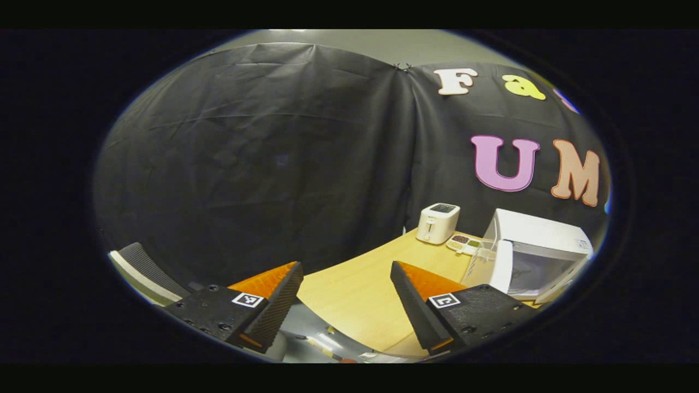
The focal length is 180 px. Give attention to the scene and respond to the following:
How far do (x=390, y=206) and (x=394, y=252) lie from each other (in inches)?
12.80

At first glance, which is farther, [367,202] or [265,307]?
[367,202]

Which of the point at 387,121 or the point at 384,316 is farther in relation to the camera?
the point at 387,121

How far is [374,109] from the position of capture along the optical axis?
0.651 meters

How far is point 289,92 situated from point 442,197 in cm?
82.3

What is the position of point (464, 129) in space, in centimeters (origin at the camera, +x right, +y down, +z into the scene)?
(51.8, -35.2, 59.4)

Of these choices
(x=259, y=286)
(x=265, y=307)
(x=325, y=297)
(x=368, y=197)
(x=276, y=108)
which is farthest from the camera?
(x=368, y=197)

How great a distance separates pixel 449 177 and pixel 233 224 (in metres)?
0.916

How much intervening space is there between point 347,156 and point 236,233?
524 millimetres

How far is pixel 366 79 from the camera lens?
0.594 metres

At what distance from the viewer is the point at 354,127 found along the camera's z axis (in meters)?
0.634

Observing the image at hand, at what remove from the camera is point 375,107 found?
0.650 metres

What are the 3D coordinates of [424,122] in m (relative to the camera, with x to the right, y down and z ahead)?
(0.375, -0.434, 0.736)

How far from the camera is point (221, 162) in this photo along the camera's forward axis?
16.96 inches

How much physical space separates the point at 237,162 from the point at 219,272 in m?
0.489

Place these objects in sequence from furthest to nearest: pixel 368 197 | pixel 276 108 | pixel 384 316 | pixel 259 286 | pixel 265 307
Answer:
pixel 368 197
pixel 276 108
pixel 384 316
pixel 259 286
pixel 265 307

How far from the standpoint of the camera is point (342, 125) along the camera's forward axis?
0.607m

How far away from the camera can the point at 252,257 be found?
55.4 cm

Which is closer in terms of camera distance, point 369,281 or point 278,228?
point 369,281

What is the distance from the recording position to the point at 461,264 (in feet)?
1.483

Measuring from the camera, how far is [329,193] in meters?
0.654

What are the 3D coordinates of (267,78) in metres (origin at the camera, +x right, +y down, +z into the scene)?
(-0.278, -0.468, 0.410)

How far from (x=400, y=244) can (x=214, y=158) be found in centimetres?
72.7
